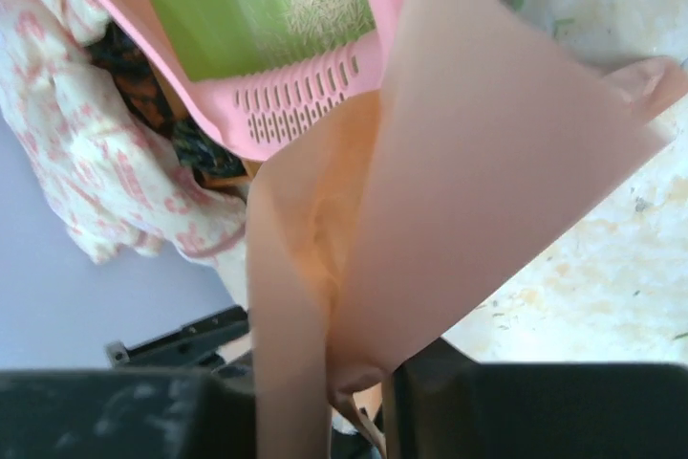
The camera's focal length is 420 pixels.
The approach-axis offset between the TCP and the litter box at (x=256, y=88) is 9.3 inches.
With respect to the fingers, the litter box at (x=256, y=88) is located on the left.
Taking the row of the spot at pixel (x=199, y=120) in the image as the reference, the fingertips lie below it.
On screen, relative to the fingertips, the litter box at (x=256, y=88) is higher.
